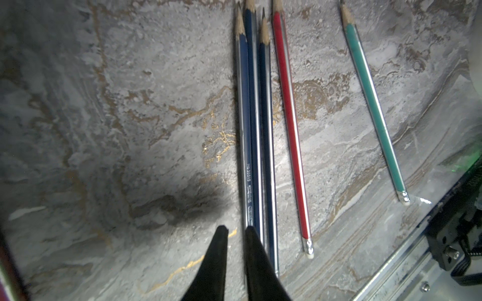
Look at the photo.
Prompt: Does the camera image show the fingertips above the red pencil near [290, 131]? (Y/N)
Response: N

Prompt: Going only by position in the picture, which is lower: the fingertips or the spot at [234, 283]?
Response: the spot at [234, 283]

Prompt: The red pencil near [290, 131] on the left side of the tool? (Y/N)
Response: N

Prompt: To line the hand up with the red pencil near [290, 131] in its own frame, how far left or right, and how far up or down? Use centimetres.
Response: 3.7 right, 4.2 up

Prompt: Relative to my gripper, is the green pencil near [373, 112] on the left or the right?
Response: right

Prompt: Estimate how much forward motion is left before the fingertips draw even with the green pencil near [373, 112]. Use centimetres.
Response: 6.9

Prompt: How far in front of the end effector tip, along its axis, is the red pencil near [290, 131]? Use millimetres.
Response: 45

